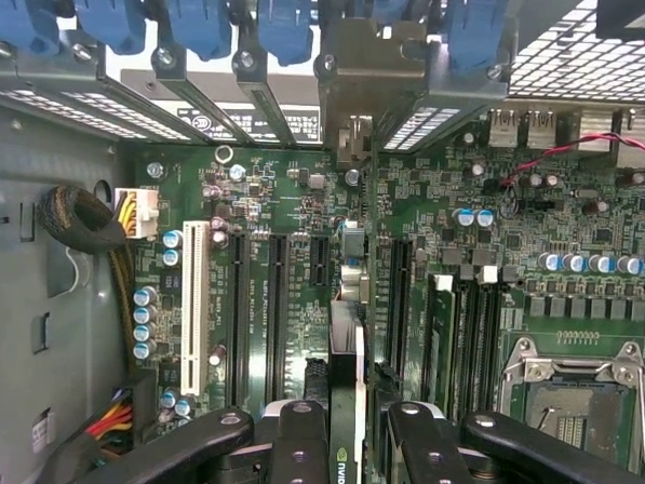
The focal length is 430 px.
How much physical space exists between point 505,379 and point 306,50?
195 mm

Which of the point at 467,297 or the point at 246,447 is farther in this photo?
the point at 467,297

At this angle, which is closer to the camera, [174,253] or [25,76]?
[25,76]

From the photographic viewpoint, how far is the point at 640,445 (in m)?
0.221

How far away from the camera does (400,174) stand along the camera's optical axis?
0.702 ft

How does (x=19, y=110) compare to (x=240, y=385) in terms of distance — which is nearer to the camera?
(x=19, y=110)

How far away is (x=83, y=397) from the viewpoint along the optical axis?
0.627 ft

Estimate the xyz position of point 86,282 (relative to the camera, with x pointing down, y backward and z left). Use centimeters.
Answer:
(1.8, -18.8, 10.4)

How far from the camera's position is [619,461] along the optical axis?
221mm

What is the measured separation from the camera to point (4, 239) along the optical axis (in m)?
0.142

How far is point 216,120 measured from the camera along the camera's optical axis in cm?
16.0

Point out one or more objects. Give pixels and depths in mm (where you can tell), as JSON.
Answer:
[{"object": "green motherboard", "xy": [274, 195], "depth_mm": 216}, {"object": "CPU socket", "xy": [578, 393], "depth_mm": 219}, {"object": "gpu", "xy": [349, 345]}]

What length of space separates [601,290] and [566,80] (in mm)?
119

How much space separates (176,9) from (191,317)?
0.151m

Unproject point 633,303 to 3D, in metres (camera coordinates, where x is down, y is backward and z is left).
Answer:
(0.031, -0.214, -0.160)

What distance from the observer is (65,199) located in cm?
15.7

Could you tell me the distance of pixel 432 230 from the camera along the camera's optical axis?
0.216 meters

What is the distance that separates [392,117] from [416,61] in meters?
0.035
